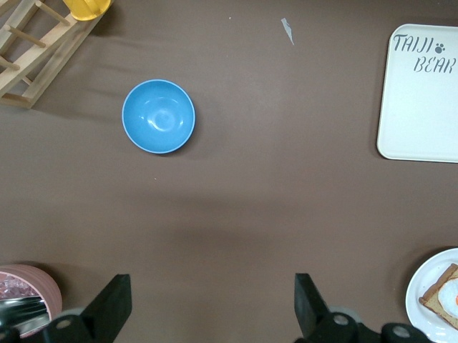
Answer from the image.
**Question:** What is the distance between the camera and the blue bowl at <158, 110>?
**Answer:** 54.2cm

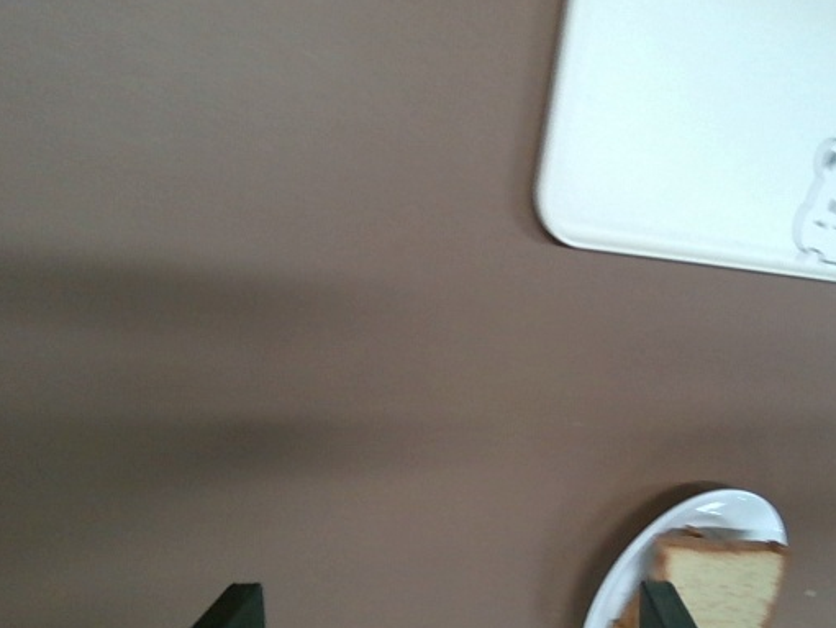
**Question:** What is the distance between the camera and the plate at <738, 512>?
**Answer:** 53.3cm

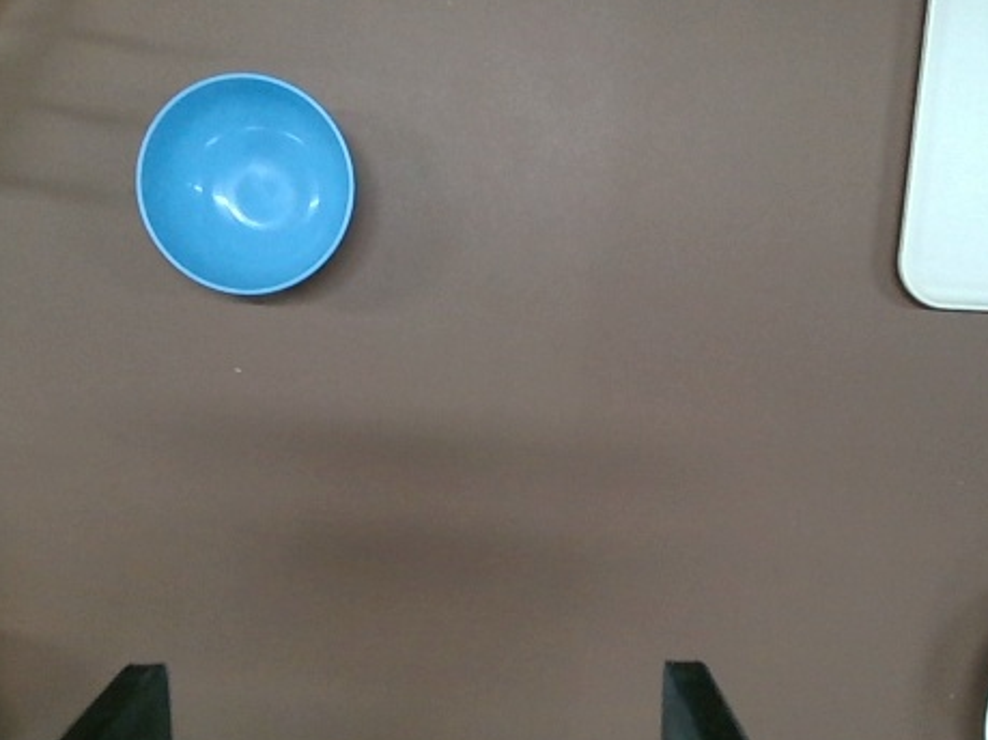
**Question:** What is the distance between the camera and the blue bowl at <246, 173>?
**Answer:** 54.8cm

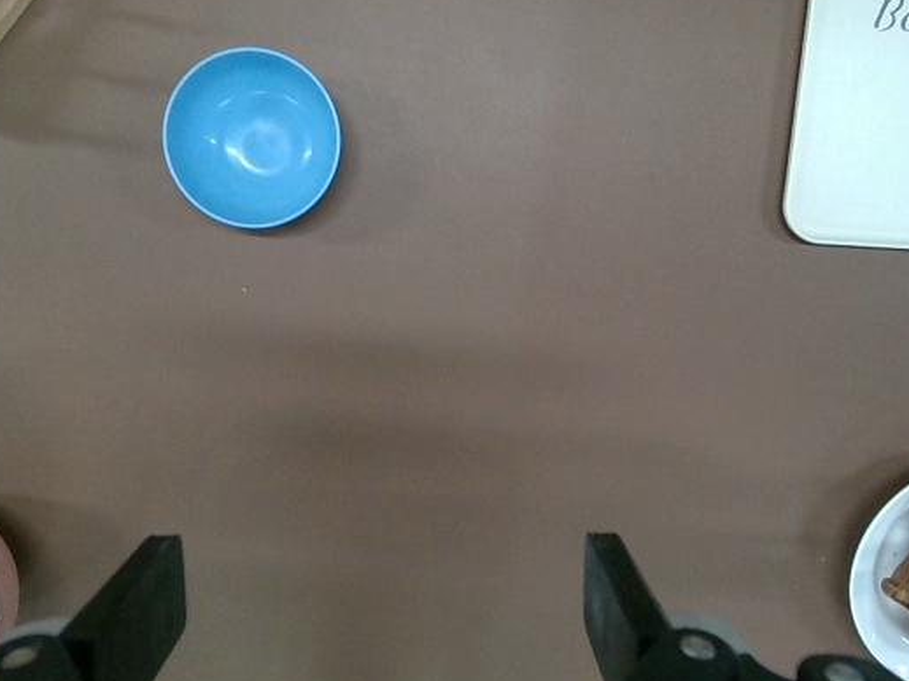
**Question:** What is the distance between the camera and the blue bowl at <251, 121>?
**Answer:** 54.5cm

